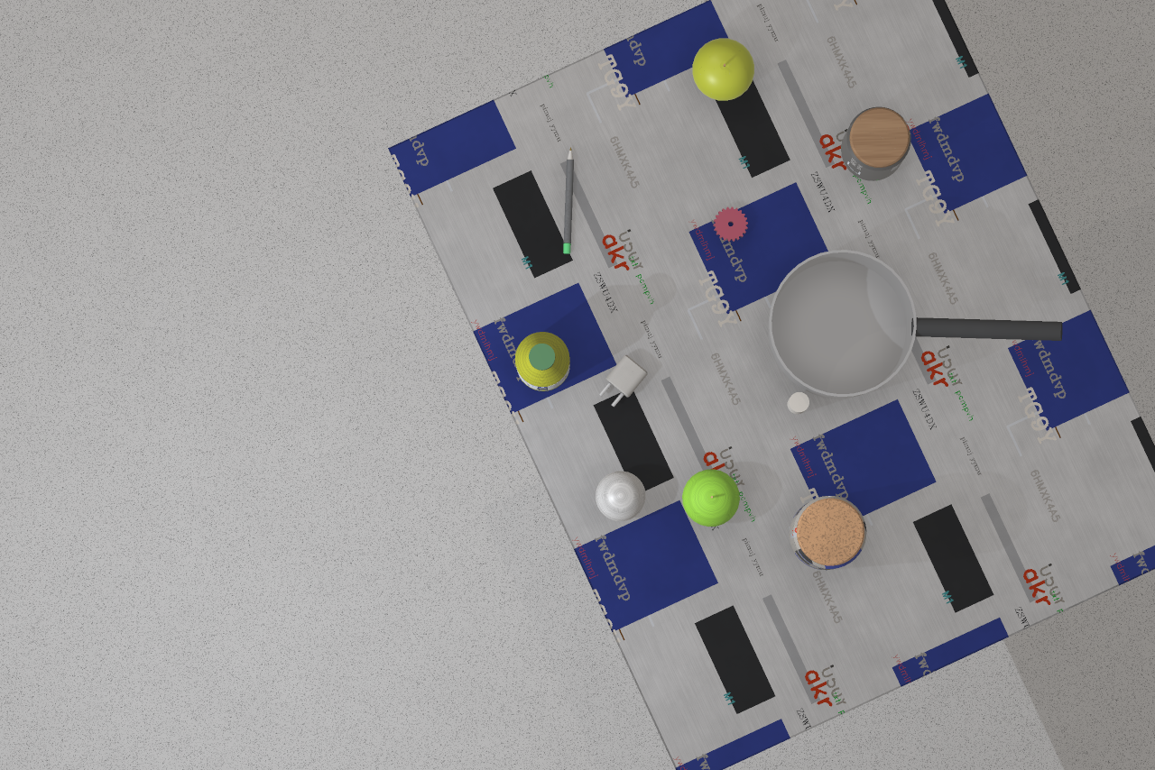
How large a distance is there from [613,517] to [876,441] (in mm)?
324

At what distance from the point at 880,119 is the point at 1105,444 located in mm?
478

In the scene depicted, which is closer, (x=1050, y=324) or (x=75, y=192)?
(x=1050, y=324)

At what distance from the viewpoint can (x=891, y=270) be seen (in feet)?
16.68

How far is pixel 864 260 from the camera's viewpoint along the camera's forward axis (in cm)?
511.8

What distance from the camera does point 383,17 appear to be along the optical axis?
5881mm

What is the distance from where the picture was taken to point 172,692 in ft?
19.14

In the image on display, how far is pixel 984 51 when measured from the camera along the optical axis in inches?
231.34

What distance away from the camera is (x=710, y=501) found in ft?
16.74

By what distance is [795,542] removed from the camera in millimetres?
5049

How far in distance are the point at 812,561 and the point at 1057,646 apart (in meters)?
0.88

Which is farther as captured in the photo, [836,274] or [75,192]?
[75,192]

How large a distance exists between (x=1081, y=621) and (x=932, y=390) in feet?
2.54

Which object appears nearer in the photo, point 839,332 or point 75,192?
point 839,332

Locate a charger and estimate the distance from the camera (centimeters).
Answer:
[624,378], 514.9 centimeters

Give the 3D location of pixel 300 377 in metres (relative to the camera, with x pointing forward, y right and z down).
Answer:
(5.855, -0.367, -0.010)

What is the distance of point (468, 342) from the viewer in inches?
230.59

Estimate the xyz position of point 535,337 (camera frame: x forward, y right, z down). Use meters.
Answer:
(5.060, -0.048, -0.054)

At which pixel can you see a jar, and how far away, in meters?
[875,143], 5.046 meters
